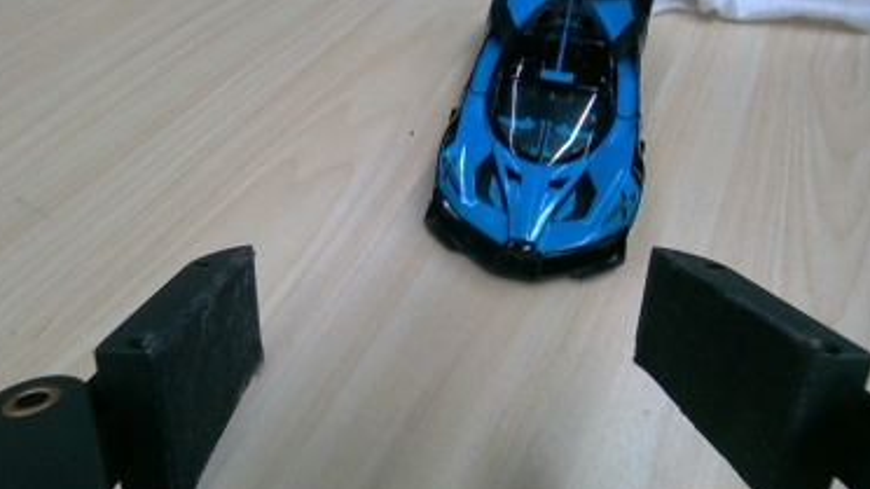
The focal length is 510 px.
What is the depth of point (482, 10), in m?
0.266
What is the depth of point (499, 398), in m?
0.143
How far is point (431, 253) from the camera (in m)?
0.173
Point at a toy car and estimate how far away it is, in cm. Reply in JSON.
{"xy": [536, 193], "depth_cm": 16.2}
